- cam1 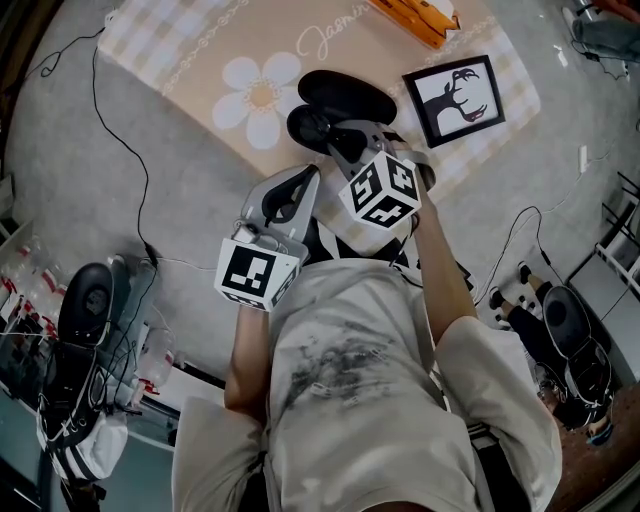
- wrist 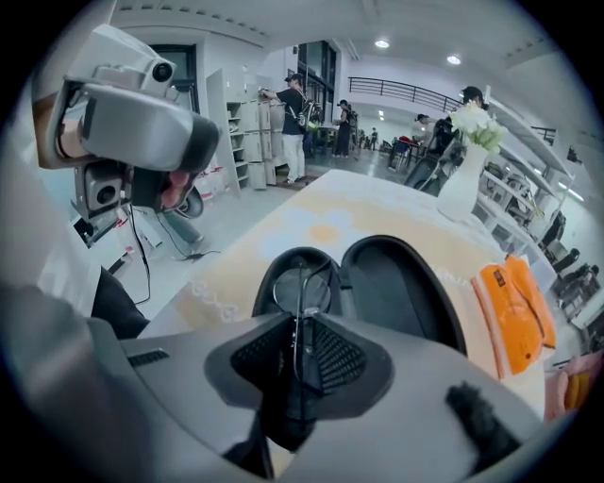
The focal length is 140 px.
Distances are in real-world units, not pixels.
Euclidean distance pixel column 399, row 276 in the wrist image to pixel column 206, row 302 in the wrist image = 23 cm
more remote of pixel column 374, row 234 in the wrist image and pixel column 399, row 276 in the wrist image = pixel column 374, row 234 in the wrist image
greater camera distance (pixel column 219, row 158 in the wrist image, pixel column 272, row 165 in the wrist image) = pixel column 272, row 165 in the wrist image
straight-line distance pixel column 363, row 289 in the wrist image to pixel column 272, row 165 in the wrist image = 241 cm
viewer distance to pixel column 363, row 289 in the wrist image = 15 cm
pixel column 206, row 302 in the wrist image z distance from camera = 13 cm
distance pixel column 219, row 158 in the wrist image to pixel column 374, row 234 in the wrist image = 233 cm
